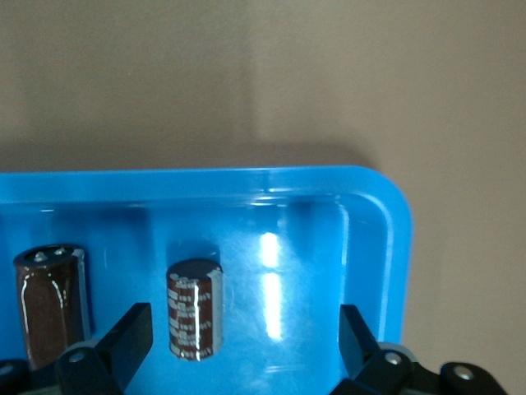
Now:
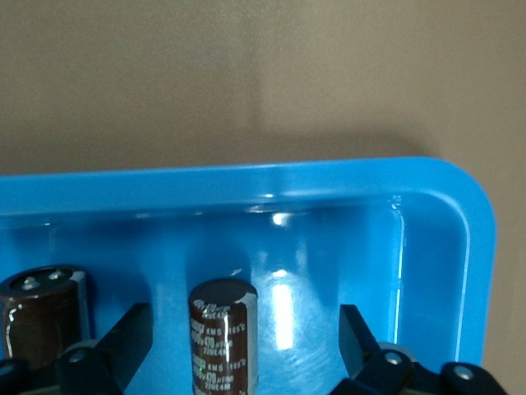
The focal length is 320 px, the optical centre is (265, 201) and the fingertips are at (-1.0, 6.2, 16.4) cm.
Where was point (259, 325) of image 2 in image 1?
[225, 297]
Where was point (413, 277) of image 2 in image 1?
[354, 261]
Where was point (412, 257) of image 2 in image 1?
[354, 245]
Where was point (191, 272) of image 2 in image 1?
[170, 252]
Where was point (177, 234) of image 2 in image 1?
[160, 221]
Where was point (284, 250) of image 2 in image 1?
[250, 237]
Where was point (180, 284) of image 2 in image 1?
[161, 262]
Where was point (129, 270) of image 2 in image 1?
[120, 249]
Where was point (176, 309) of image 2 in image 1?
[158, 282]
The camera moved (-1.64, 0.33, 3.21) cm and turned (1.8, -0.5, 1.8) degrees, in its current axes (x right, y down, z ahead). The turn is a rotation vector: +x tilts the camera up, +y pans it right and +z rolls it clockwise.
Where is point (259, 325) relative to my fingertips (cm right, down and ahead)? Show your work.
Match in image 1: (225, 297)
Lens distortion: small
With the camera's turn undone = (225, 297) rotated by (-1.8, 0.5, -1.8) degrees = (231, 309)
Disparity in x = 231 − 259 = -28 px
Pixels from centre = 231 − 265 = -34 px
Depth = (focal length × move right − pixels from centre × move ahead) ÷ disparity = (320 × (-1.64) − (-34) × 3.21) ÷ (-28) = (-524.8 − (-109.14)) ÷ (-28) = -415.66 ÷ (-28) = 14.8 cm
Right of the camera = (x − centre x) × depth ÷ focal length = (259 − 265) × 14.8 ÷ 320 = -0.3 cm
Down from the camera = (y − centre y) × depth ÷ focal length = (325 − 201) × 14.8 ÷ 320 = 5.7 cm
From the fingertips = (right, down, depth) − fingertips = (-0.3, 5.7, 14.8) − (-1.0, 6.2, 16.4) = (0.7, -0.5, -1.6) cm
Would closing now pinch that exact spot? yes
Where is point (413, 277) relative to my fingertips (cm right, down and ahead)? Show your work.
Match in image 1: (354, 261)
Lens distortion: small
With the camera's turn undone = (354, 261) rotated by (-1.8, 0.5, -1.8) degrees = (360, 269)
Disparity in x = 360 − 413 = -53 px
Pixels from centre = 360 − 265 = 95 px
Depth = (focal length × move right − pixels from centre × move ahead) ÷ disparity = (320 × (-1.64) − 95 × 3.21) ÷ (-53) = (-524.8 − 304.95) ÷ (-53) = -829.75 ÷ (-53) = 15.7 cm
Right of the camera = (x − centre x) × depth ÷ focal length = (413 − 265) × 15.7 ÷ 320 = 7.3 cm
Down from the camera = (y − centre y) × depth ÷ focal length = (277 − 201) × 15.7 ÷ 320 = 3.7 cm
From the fingertips = (right, down, depth) − fingertips = (7.3, 3.7, 15.7) − (-1.0, 6.2, 16.4) = (8.3, -2.5, -0.7) cm
Would closing now pinch that exact spot? no
